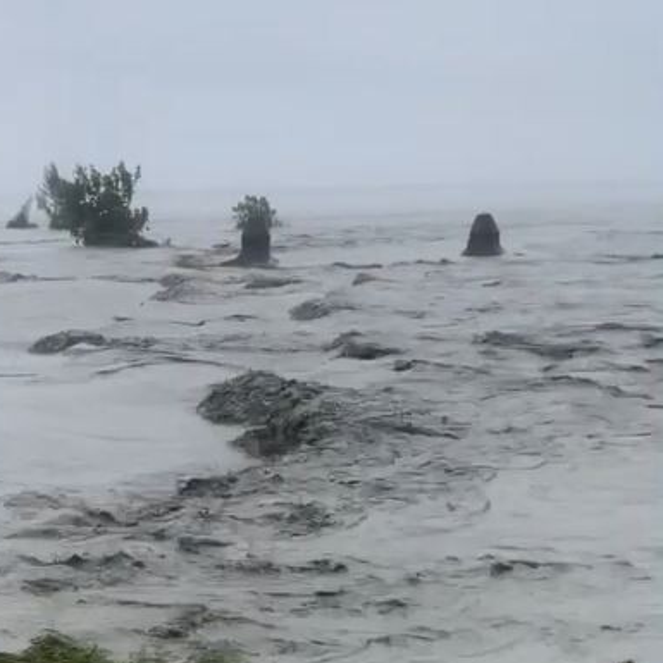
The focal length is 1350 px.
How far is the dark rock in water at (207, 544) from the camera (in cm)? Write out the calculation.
Edges: (177, 541), (231, 544)
Actual size ≈ 30.2 cm
Apparent size = √((231 − 177)² + (544 − 541)²) = 54 px
Distance = focal length × actual size ÷ apparent size = 1350 × 30.2 ÷ 54 = 755.0 cm
